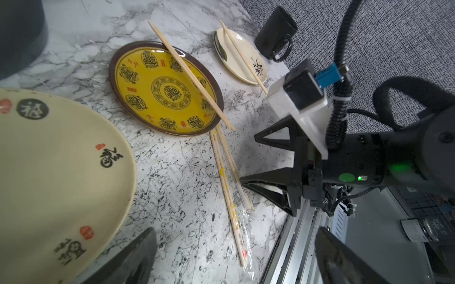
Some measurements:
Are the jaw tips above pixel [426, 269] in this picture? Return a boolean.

true

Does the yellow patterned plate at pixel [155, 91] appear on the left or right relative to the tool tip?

left

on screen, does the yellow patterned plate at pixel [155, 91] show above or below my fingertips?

above

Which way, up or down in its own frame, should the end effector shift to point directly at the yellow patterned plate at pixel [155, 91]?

up

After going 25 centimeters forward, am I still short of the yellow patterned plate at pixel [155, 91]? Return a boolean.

false

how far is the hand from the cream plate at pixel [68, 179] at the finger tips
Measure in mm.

144 millimeters

